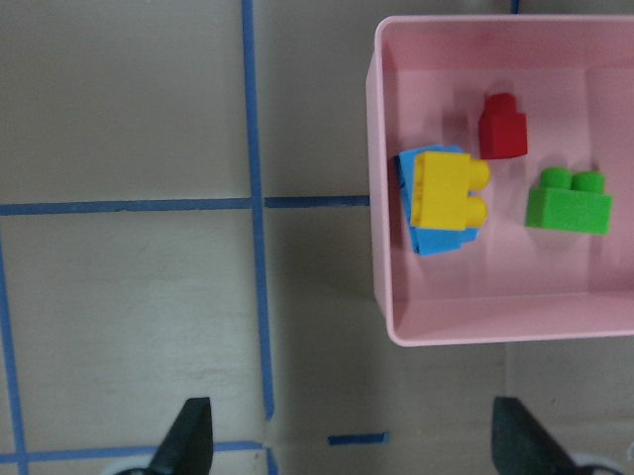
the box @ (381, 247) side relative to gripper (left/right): right
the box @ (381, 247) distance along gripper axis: 20 centimeters
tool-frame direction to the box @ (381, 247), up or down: up
